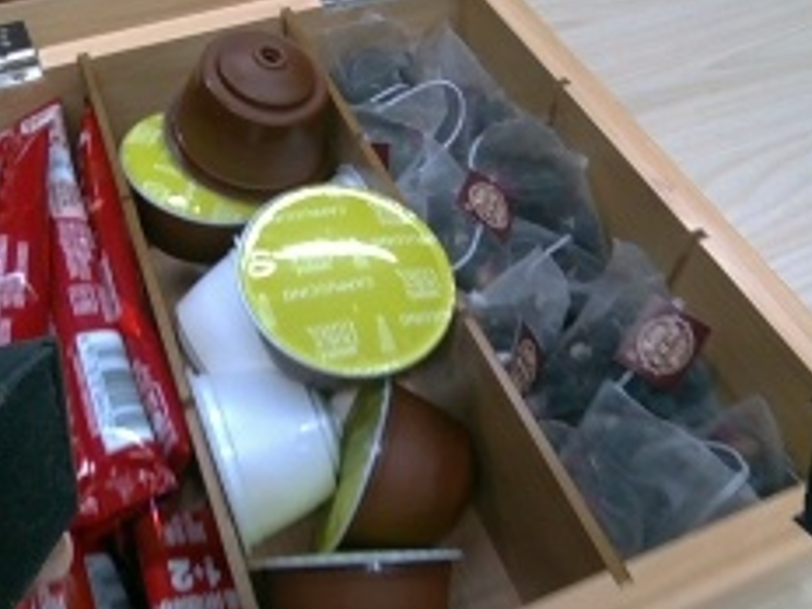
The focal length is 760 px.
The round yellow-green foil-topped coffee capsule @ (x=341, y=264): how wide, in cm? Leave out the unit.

5.2

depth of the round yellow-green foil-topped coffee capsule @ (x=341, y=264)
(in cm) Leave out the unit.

18.4

